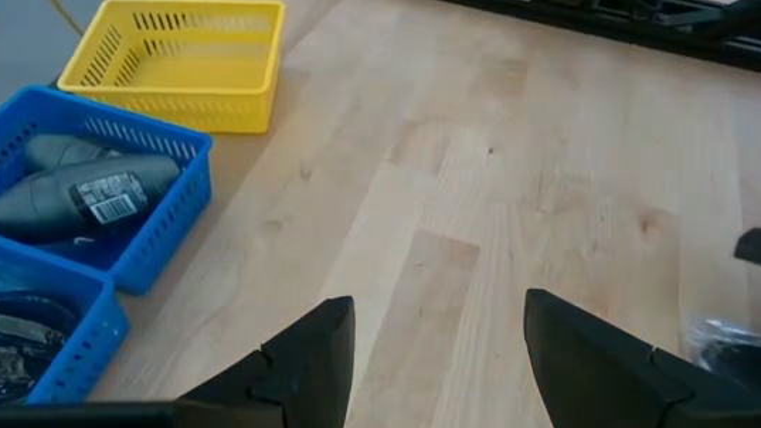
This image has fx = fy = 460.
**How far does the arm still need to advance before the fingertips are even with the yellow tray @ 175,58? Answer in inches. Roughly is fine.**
About 14in

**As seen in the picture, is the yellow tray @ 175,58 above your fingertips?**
Yes

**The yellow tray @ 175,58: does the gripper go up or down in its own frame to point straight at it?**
Up

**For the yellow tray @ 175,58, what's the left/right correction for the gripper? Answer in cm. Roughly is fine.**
Left by 21cm

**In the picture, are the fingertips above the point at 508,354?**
Yes

